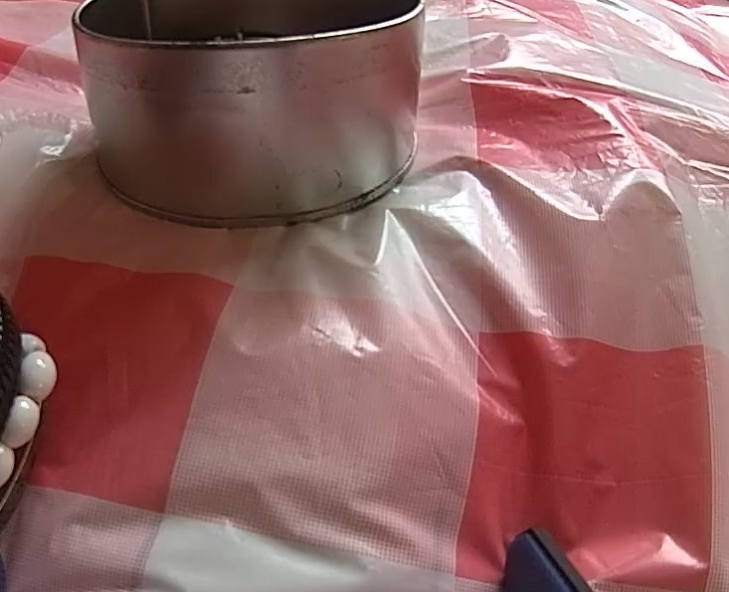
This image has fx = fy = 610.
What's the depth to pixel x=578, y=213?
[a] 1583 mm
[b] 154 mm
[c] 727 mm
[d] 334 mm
b
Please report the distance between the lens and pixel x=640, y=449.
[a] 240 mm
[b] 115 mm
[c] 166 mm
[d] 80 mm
b
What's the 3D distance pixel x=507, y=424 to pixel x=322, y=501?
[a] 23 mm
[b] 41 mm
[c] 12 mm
b
